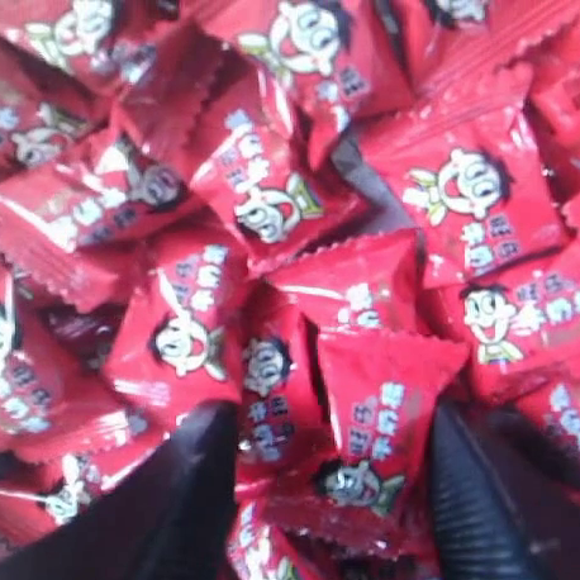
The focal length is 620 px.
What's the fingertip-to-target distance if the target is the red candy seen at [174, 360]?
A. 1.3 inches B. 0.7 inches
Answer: A
